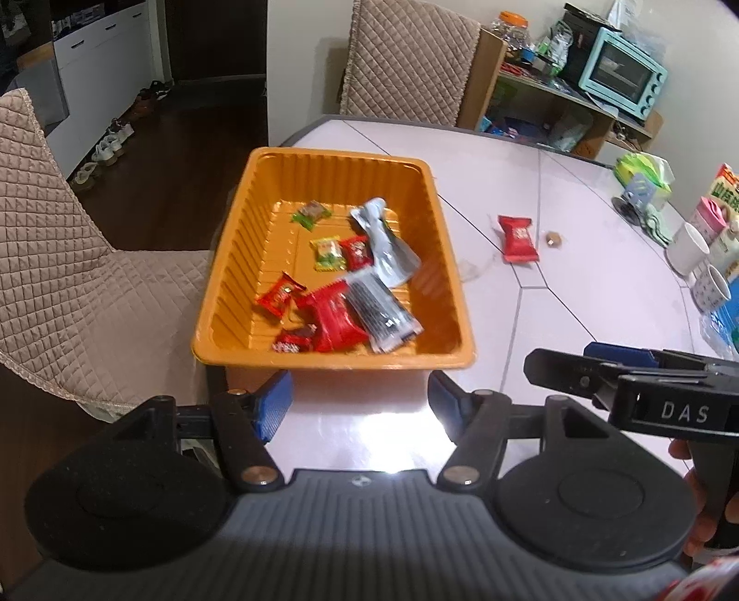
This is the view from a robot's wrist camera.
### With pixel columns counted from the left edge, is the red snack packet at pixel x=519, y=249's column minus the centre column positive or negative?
Positive

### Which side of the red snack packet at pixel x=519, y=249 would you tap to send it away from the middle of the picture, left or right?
Left

